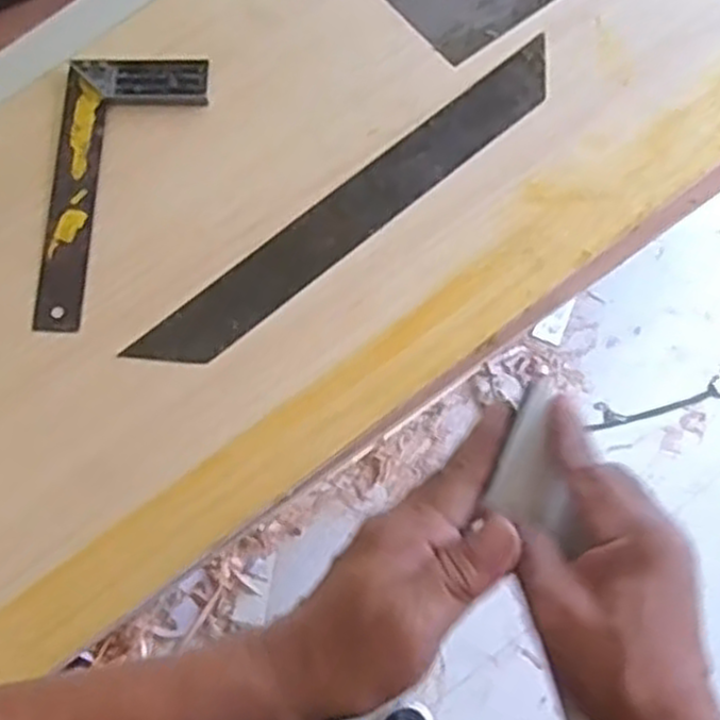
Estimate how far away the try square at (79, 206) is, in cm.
69.6
